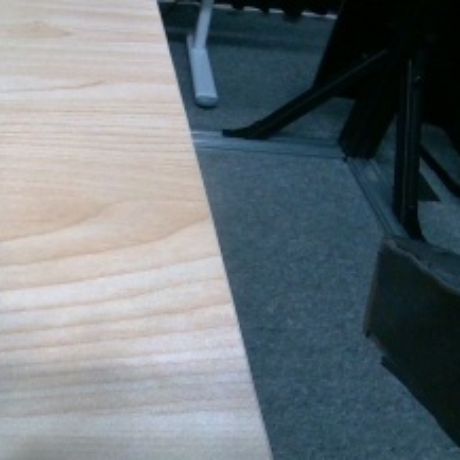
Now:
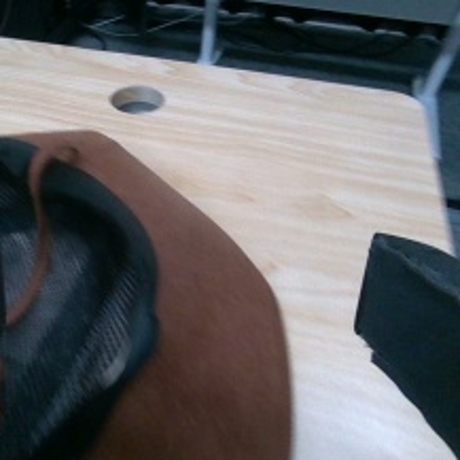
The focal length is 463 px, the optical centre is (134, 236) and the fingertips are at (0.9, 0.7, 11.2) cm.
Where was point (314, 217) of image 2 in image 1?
[28, 37]
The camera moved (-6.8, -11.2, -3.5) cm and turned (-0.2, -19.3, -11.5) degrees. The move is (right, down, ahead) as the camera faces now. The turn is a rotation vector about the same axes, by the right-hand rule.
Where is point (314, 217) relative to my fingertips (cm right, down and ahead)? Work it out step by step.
Match in image 1: (28, 37)
Lens distortion: small
With the camera's turn undone = (28, 37) rotated by (0.2, 19.3, 11.5) degrees = (227, 35)
Parallax in y = 35 - 217 = -182 px
Pixels from centre = 35 - 236 = -201 px
Depth = (focal length · move down - pixels from centre · move ahead) / parallax = (463 · (-11.2) - (-201) · (-3.5)) / (-182) = (-5185.6 - 703.5) / (-182) = -5889.1 / (-182) = 32.4 cm
Right of the camera = (x - centre x) · depth / focal length = (314 - 134) · 32.4 / 463 = 12.6 cm
Down from the camera = (y - centre y) · depth / focal length = (217 - 236) · 32.4 / 463 = -1.3 cm
Offset = (right, down, depth) - fingertips = (12.6, -1.3, 32.4) - (0.9, 0.7, 11.2) = (11.7, -2.0, 21.2) cm
Between the fingers? no
